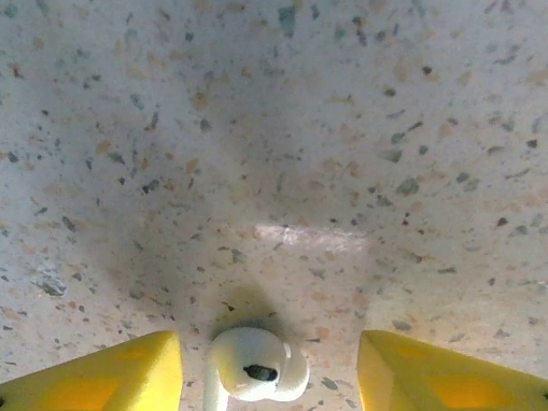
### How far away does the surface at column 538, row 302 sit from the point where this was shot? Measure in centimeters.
~8.7 cm

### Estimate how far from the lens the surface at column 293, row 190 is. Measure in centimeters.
~7.9 cm

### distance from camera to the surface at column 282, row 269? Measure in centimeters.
~8.9 cm

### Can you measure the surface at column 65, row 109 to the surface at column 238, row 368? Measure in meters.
~0.060 m

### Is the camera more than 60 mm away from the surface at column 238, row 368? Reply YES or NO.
YES

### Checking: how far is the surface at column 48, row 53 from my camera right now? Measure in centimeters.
~6.9 cm

